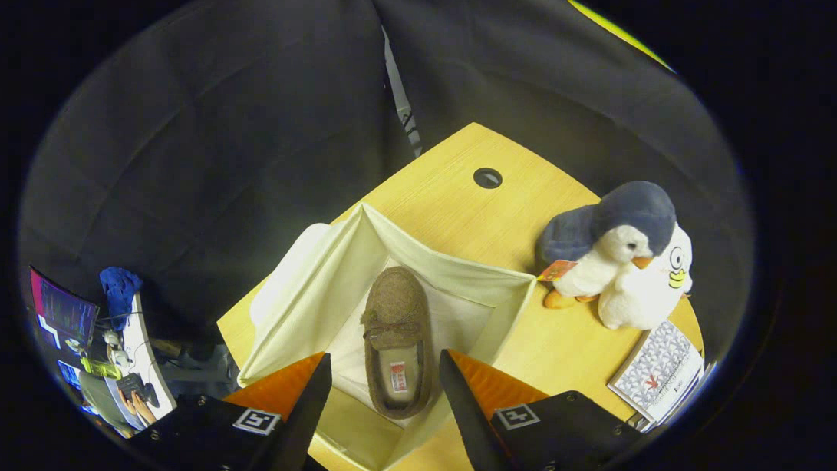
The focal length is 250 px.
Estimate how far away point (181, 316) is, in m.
0.77
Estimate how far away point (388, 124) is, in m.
0.73
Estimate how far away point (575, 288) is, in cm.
25.6
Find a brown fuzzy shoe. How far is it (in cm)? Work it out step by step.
Position in the image: (395, 319)
Edge pixels: (363, 346), (431, 339)
Apparent size = √((431 - 363)² + (346 - 339)²) = 68 px
Physical size ≈ 9.1 cm
Depth = focal length · physical size / apparent size = 250 · 9.1 / 68 = 33.5 cm
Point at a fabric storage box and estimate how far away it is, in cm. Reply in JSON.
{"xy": [306, 307], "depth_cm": 24.8}
